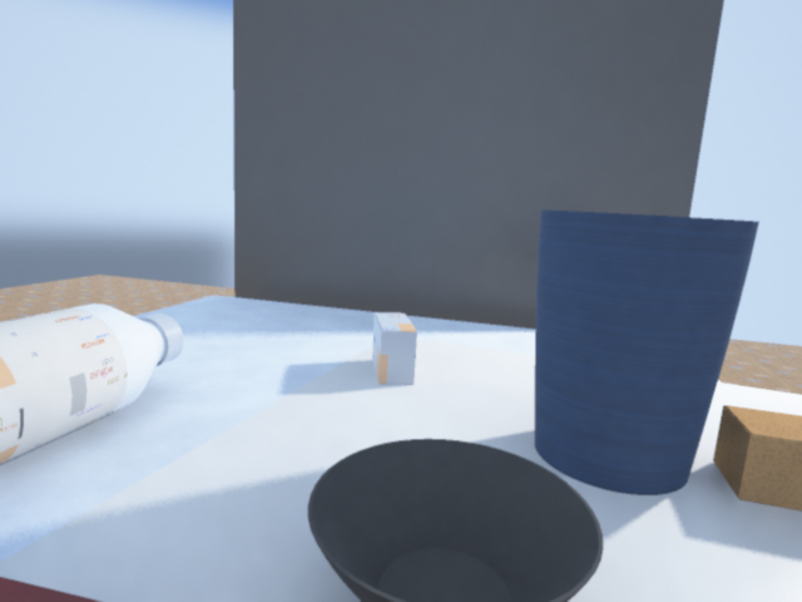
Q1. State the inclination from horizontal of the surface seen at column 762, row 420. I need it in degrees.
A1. 0

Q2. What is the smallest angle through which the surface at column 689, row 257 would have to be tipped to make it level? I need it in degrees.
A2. 88

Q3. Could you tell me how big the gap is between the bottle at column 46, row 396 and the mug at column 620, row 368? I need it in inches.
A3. 7.7

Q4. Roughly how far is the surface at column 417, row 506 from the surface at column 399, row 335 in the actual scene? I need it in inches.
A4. 6.2

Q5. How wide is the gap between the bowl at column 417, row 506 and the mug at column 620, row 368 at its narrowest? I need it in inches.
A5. 2.2

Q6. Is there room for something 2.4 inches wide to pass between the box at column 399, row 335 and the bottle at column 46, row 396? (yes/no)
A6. Yes

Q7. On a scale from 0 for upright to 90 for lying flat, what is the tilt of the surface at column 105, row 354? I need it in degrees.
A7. 23

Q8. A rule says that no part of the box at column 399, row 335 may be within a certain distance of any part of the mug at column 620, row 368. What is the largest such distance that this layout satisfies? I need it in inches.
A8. 3.4

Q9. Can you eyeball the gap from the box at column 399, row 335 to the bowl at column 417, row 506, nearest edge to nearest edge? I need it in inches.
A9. 5.6

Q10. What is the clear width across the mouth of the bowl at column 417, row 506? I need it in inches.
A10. 3.1

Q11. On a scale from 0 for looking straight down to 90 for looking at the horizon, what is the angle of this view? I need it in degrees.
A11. 79

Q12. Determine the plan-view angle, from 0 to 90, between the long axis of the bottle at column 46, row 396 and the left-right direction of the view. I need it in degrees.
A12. 74

